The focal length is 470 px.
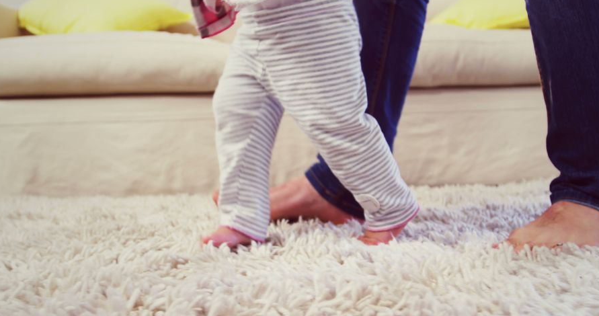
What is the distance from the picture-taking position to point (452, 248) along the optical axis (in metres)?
0.58

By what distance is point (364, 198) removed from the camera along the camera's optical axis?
0.62 metres

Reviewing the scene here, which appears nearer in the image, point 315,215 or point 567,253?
point 567,253

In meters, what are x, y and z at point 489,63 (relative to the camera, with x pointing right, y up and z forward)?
(0.49, 0.24, 1.19)

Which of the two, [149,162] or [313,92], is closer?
[313,92]

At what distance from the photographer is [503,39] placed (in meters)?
1.23

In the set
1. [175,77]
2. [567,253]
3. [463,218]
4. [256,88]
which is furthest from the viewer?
[175,77]

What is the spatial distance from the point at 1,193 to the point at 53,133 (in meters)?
0.19

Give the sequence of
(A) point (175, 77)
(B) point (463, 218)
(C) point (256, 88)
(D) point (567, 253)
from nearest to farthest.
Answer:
(D) point (567, 253) < (C) point (256, 88) < (B) point (463, 218) < (A) point (175, 77)

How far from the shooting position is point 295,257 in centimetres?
56

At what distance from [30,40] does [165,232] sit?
79 centimetres

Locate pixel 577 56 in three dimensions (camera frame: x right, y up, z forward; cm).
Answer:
(32, 12, 54)

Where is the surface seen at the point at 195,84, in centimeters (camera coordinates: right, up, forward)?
(-25, 18, 114)

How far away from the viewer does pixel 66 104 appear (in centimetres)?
116

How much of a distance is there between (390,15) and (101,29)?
1.14 meters

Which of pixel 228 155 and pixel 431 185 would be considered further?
pixel 431 185

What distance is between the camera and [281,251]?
1.97 ft

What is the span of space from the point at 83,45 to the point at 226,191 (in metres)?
0.75

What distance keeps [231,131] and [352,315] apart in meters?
0.33

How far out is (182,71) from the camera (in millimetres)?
1132

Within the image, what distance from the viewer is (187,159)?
1.14 m

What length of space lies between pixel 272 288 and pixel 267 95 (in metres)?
0.30

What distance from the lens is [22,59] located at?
44.3 inches
